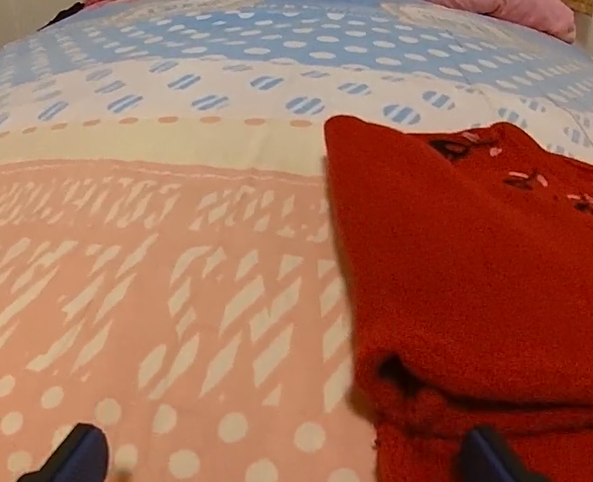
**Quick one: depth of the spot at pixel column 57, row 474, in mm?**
Maybe 72mm.

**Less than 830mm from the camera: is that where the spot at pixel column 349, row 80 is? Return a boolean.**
True

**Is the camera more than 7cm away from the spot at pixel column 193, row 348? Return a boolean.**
True

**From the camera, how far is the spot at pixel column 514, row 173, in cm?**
It's roughly 24.8cm from the lens.

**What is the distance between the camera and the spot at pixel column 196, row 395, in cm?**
Depth: 13.0cm.

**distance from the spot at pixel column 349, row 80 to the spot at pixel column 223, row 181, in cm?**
My estimate is 19.6cm.

